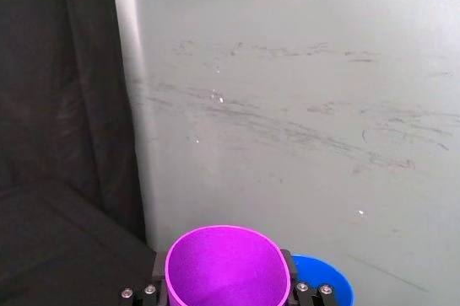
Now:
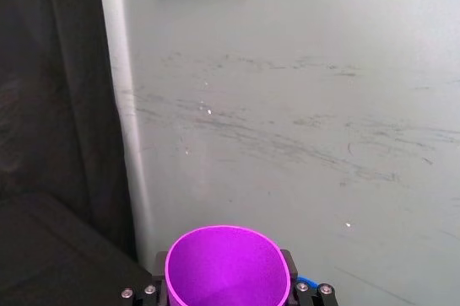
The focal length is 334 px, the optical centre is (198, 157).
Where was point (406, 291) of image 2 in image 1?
[419, 278]
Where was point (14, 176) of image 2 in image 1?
[27, 164]
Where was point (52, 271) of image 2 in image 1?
[68, 255]
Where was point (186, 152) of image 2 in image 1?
[197, 140]
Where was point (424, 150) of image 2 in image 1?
[441, 136]
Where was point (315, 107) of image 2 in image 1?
[329, 94]
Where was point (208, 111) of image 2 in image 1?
[220, 99]
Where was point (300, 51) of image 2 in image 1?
[315, 37]
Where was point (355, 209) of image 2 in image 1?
[369, 196]
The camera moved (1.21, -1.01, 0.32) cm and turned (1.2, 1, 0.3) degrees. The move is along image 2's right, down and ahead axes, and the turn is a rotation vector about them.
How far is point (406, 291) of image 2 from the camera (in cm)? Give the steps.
Same point in image 1: (419, 278)
Lens distortion: small
With the camera's turn undone = (419, 278) rotated by (-1.2, -1, -0.3) degrees = (413, 283)
Shift in y = 283 - 291 = -8 px, too small to triangulate
Estimated depth ≈ 48.7 cm
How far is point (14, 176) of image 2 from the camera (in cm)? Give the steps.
Same point in image 1: (27, 164)
Lens distortion: small
With the camera's turn undone = (27, 164) rotated by (-1.2, -1, -0.3) degrees = (20, 172)
Shift in x = 20 - 14 = 6 px, too small to triangulate
Estimated depth ≈ 77.5 cm
